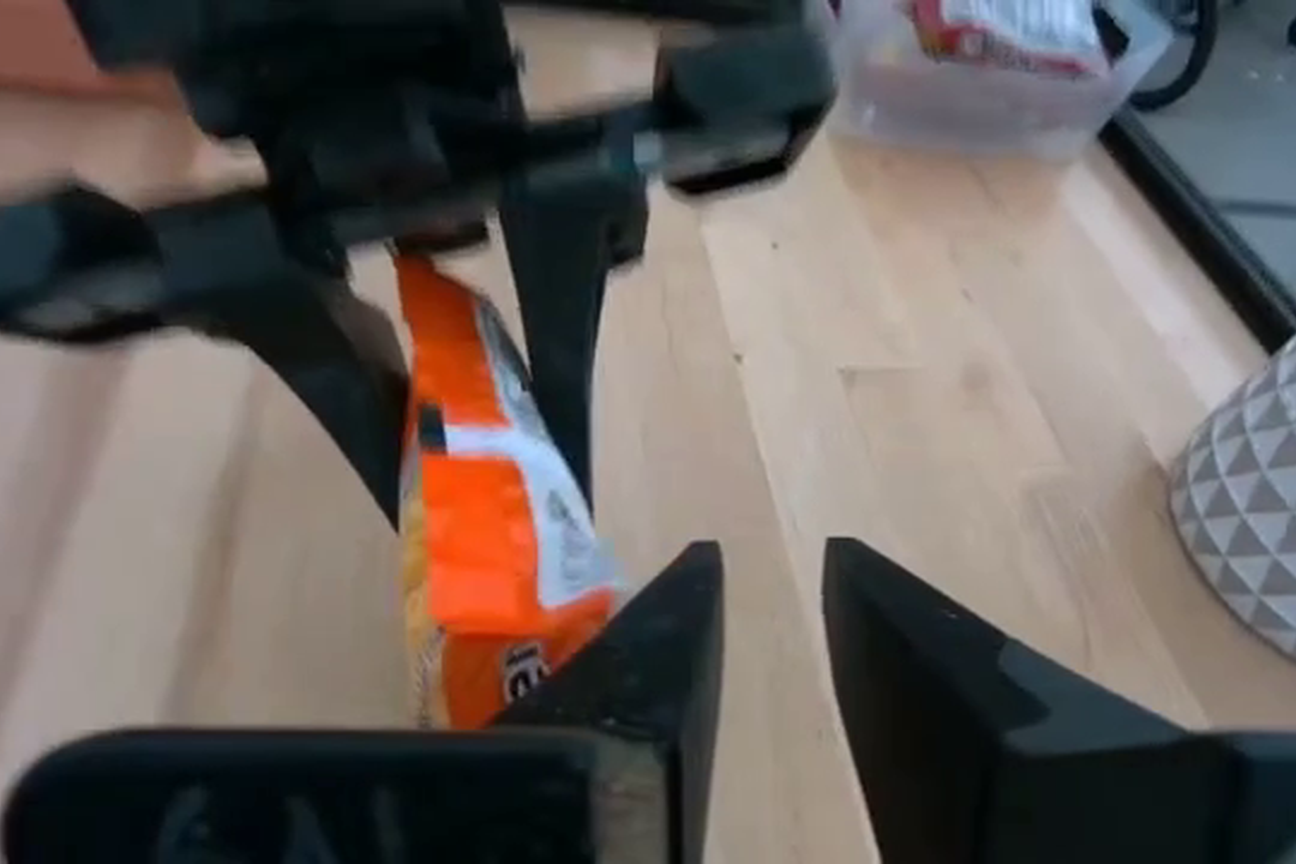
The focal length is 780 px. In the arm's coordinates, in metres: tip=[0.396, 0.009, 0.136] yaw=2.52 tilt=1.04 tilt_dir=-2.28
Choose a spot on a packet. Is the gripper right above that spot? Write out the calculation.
Packet: pixel (512, 589)
Where the gripper would land: (652, 817)
Gap right in the picture ≈ -0.036 m
Gap up in the picture ≈ 0.002 m
Picture right, in the arm's axes = (cos(yaw), sin(yaw)) = (cos(2.52), sin(2.52)) = (-0.813, 0.582)
Picture up, in the arm's axes = (-sin(yaw), cos(yaw)) = (-0.582, -0.813)
Move = gap right × picture right + gap up × picture up = -0.036 × (-0.813, 0.582) + 0.002 × (-0.582, -0.813) = (0.028, -0.023) m
Target = tip + move = (0.396, 0.009) + (0.028, -0.023) = (0.424, -0.014) m
Length of the move = √(0.028² + (-0.023)²) = 0.036 m
Lined up (within 0.02 m)? 0.036 ≥ 0.02, so no
